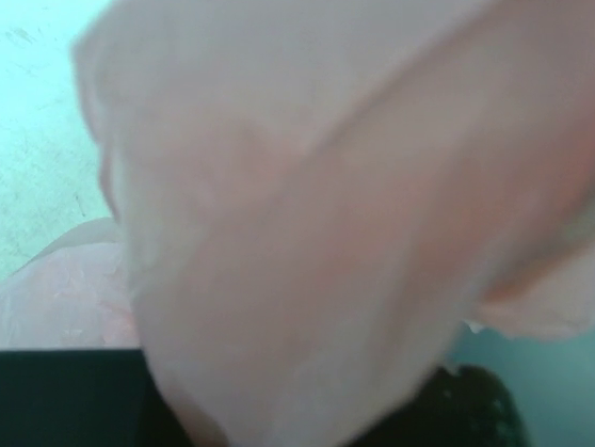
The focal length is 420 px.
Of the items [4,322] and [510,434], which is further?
[4,322]

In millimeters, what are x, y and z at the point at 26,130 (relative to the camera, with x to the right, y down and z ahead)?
(-250, -86, 374)

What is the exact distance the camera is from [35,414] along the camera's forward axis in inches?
1.16

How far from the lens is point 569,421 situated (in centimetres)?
53.5

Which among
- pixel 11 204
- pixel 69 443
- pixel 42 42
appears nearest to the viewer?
pixel 69 443

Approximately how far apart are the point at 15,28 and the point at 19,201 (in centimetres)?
21.0

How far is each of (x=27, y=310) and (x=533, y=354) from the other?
59.1 centimetres

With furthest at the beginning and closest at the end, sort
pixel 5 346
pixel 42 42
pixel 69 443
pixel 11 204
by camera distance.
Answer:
pixel 42 42
pixel 11 204
pixel 5 346
pixel 69 443

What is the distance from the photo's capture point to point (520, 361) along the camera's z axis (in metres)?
0.547

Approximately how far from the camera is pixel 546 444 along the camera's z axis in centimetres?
49.6

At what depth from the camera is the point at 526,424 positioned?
19.53 inches

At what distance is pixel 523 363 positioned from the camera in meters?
0.546

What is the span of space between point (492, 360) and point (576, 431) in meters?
0.144

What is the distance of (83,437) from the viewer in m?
0.029

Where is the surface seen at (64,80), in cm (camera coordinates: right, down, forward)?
(-24.1, -14.8, 42.2)

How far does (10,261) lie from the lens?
0.316m

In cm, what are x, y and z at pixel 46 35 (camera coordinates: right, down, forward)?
(-27.0, -20.2, 43.8)

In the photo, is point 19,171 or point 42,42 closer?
point 19,171

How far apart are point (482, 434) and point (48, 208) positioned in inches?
15.53

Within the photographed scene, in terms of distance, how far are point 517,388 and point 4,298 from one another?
55.5cm

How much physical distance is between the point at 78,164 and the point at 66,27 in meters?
0.187

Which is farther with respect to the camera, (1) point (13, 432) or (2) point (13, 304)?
(2) point (13, 304)

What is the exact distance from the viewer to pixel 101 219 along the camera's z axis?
0.369m
